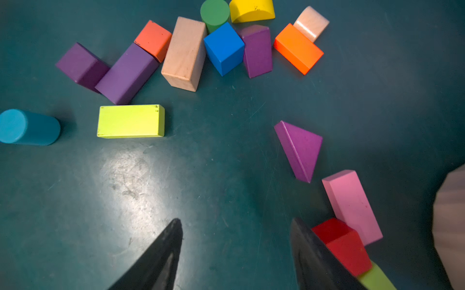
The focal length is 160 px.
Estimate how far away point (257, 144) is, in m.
0.177
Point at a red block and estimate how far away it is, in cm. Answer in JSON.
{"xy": [339, 237], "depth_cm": 13.9}
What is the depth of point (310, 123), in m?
0.181
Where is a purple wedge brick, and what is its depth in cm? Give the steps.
Pixel: (254, 34)
Edges: (244, 53), (271, 48)
Size in pixels = sqrt((271 - 244)^2 + (53 - 48)^2) = 27 px
Real size: about 3.0 cm
Distance = focal length * real size / size in pixels = 160 * 3.0 / 27 = 17.8 cm
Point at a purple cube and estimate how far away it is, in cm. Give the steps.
Pixel: (128, 75)
Edges: (108, 98), (147, 52)
Size in pixels = sqrt((147 - 108)^2 + (98 - 52)^2) = 60 px
Real size: about 6.1 cm
Distance = focal length * real size / size in pixels = 160 * 6.1 / 60 = 16.3 cm
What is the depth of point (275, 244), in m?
0.163
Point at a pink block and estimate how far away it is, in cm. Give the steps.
Pixel: (343, 185)
Edges: (336, 215), (368, 202)
Size in pixels = sqrt((368 - 336)^2 + (215 - 202)^2) = 35 px
Real size: about 3.2 cm
Distance = focal length * real size / size in pixels = 160 * 3.2 / 35 = 14.6 cm
